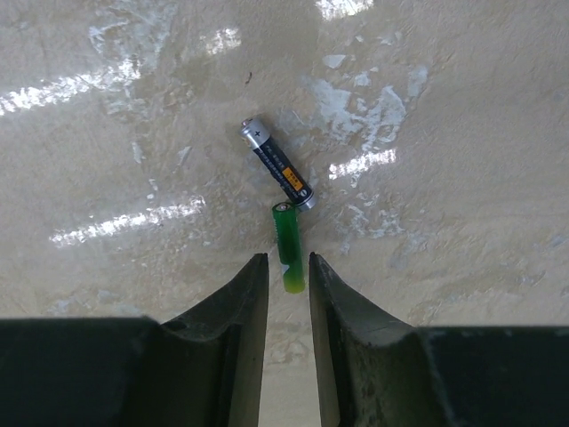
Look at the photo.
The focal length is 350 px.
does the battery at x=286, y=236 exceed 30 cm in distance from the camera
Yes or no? no
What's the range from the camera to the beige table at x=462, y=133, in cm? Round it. roughly 14 cm
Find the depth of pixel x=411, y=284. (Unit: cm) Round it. roughly 18 cm
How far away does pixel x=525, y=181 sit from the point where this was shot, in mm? roughly 153 mm
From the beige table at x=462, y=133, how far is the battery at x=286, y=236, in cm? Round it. roughly 8 cm
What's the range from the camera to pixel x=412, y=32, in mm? roughly 125 mm
